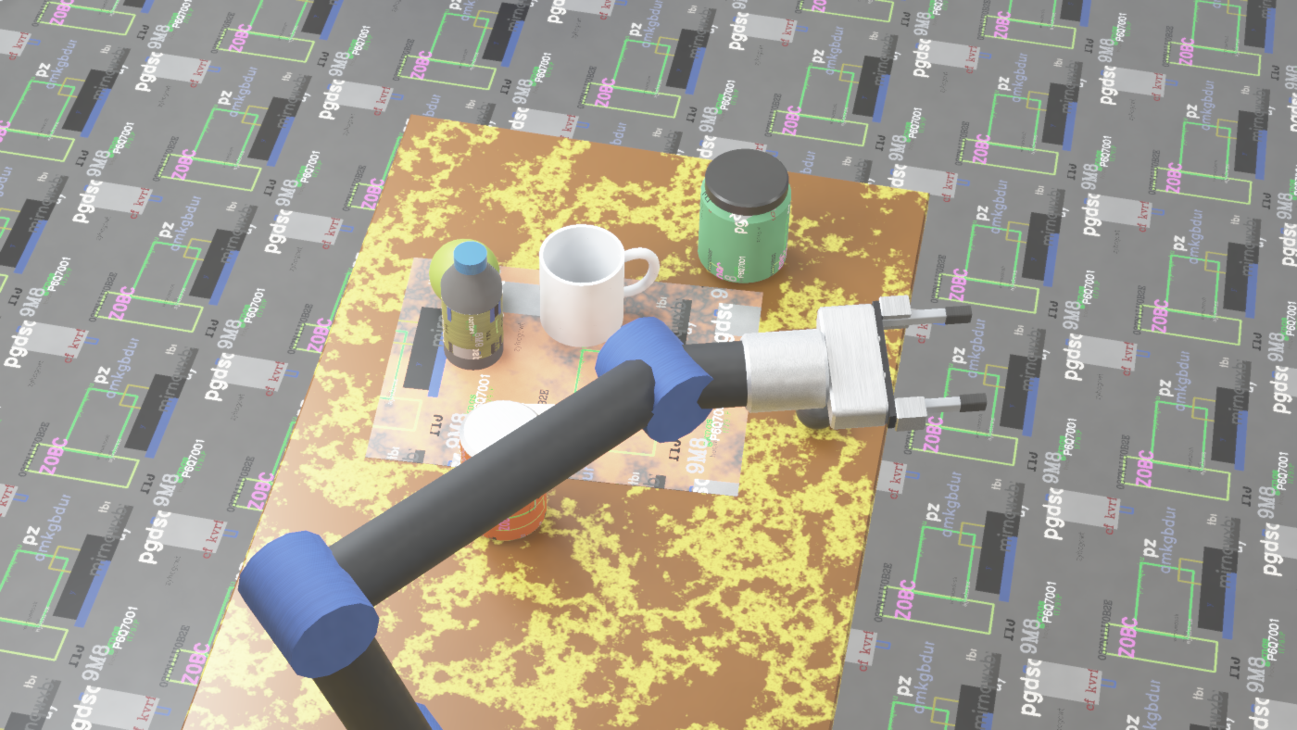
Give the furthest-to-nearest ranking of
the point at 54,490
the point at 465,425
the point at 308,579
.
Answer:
the point at 54,490
the point at 465,425
the point at 308,579

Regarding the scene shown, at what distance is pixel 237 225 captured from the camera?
3913 millimetres

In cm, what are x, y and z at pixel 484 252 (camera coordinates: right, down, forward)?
(-14.6, -10.1, 249.1)

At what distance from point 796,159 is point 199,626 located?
1.147m

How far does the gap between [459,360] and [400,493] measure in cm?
15.7

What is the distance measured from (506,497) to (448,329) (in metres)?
0.509

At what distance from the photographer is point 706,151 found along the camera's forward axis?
13.237ft

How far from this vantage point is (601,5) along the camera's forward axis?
13.929 ft

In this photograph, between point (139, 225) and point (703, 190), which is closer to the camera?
point (703, 190)

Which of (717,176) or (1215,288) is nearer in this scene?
(717,176)

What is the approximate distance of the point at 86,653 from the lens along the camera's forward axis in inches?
134.43

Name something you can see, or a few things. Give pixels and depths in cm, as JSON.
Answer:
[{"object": "mug", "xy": [586, 283], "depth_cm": 252.8}, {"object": "jar", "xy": [744, 216], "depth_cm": 258.1}]

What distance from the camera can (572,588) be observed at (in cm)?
240.0

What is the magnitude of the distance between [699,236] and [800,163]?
1.402 meters

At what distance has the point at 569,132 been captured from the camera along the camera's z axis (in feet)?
13.302

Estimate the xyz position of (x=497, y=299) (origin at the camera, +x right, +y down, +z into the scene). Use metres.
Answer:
(-0.137, -0.059, 2.514)

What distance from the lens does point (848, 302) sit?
263.4 cm

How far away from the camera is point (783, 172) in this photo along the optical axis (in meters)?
2.599
